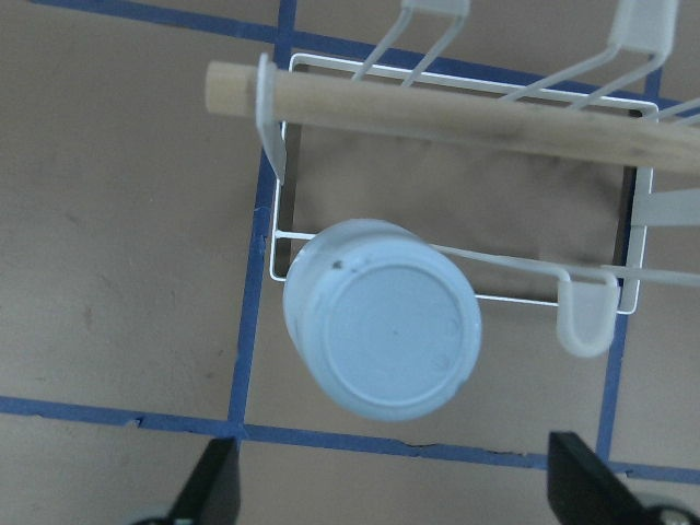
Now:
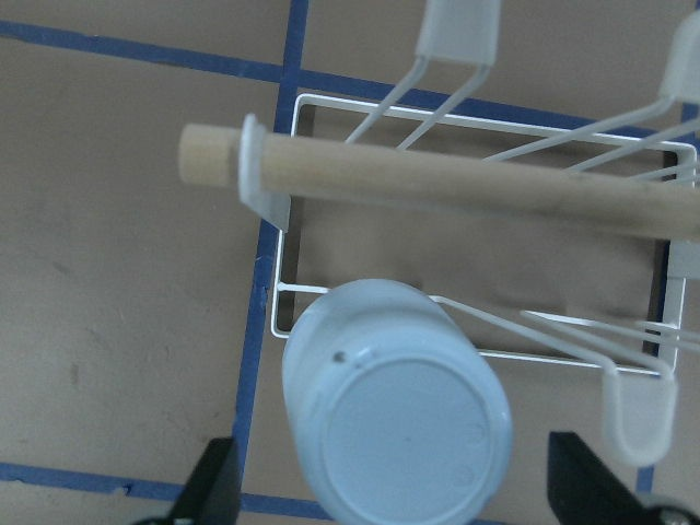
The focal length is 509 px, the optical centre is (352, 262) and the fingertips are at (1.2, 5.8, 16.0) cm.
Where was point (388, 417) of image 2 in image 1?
[378, 313]
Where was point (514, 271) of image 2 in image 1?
[492, 219]
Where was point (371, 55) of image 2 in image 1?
[360, 16]
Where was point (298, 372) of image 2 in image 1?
[300, 285]
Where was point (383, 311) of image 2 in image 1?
[374, 233]
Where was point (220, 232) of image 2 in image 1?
[220, 184]
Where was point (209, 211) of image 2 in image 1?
[209, 163]
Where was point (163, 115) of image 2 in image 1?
[165, 71]
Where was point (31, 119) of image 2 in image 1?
[40, 77]
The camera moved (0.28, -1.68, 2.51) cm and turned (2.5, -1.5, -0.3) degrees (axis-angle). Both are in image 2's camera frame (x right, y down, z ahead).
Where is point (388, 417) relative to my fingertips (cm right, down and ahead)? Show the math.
In image 1: (378, 313)
Lens distortion: small
Corrected for the turn = (378, 313) rotated by (-2.5, 1.5, 0.3) degrees = (391, 336)
Shift in y = 336 - 417 = -81 px
Pixels from centre = 336 - 262 = 74 px
Depth = (focal length × move down - pixels from centre × move ahead) / shift = (509 × (-1.68) - 74 × 2.51) / (-81) = (-855.12 - 185.74) / (-81) = -1040.86 / (-81) = 12.9 cm
Right of the camera = (x - centre x) × depth / focal length = (388 - 352) × 12.9 / 509 = 0.9 cm
Down from the camera = (y - centre y) × depth / focal length = (417 - 262) × 12.9 / 509 = 3.9 cm
Offset = (right, down, depth) - fingertips = (0.9, 3.9, 12.9) - (1.2, 5.8, 16.0) = (-0.3, -1.9, -3.1) cm
Would the fingertips close on that exact spot? no
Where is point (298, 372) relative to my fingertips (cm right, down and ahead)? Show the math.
In image 1: (300, 285)
Lens distortion: small
Corrected for the turn = (300, 285) rotated by (-2.5, 1.5, 0.3) degrees = (313, 307)
Shift in y = 307 - 372 = -65 px
Pixels from centre = 307 - 262 = 45 px
Depth = (focal length × move down - pixels from centre × move ahead) / shift = (509 × (-1.68) - 45 × 2.51) / (-65) = (-855.12 - 112.95) / (-65) = -968.07 / (-65) = 14.9 cm
Right of the camera = (x - centre x) × depth / focal length = (298 - 352) × 14.9 / 509 = -1.6 cm
Down from the camera = (y - centre y) × depth / focal length = (372 - 262) × 14.9 / 509 = 3.2 cm
Offset = (right, down, depth) - fingertips = (-1.6, 3.2, 14.9) - (1.2, 5.8, 16.0) = (-2.8, -2.6, -1.1) cm
Would the fingertips close on that exact spot? no
